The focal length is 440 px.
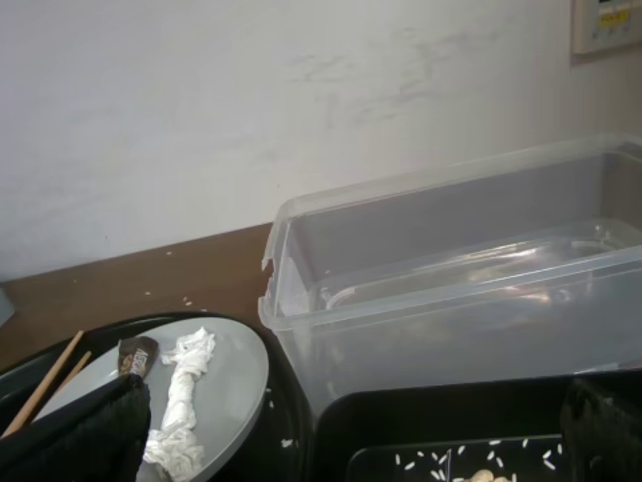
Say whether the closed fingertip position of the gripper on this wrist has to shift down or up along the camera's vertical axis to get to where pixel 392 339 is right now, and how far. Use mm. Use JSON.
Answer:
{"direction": "down", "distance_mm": 24}

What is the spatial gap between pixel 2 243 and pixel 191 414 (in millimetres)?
503

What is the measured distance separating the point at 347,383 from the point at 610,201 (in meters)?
0.319

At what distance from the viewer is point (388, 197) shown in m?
0.405

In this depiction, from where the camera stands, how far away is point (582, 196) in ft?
1.335

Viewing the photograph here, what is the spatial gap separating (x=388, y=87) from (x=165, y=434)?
1.503 ft

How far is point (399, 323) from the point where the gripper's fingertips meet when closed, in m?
0.161

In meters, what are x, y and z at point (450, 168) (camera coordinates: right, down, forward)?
(0.124, -0.070, 0.406)

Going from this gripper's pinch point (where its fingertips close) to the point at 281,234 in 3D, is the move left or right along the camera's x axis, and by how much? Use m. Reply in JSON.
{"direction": "left", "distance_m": 0.038}

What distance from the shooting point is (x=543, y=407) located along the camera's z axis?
0.251 m

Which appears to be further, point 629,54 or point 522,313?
point 629,54

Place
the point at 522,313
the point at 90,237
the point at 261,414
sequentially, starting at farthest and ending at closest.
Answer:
the point at 90,237, the point at 261,414, the point at 522,313

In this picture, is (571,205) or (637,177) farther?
(571,205)

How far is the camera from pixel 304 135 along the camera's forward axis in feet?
1.930

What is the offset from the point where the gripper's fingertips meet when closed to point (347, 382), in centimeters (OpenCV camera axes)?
(1.1, 5.7, 18.7)

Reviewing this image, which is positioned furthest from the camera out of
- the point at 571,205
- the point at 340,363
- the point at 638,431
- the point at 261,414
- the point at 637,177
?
the point at 571,205

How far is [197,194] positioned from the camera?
629mm

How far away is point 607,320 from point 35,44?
653mm

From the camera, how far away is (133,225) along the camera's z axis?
0.652 metres

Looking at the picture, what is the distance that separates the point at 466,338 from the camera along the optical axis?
25.8cm

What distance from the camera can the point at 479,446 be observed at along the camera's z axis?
0.261m

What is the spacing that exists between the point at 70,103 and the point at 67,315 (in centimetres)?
26.5

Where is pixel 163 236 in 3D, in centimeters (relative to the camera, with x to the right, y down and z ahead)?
(-23.1, -0.7, 66.1)

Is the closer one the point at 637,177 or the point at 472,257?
the point at 637,177

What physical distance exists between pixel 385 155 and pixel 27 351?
48.9 centimetres

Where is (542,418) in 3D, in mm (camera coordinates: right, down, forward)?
(135, 108, 253)

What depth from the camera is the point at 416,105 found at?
1.860 ft
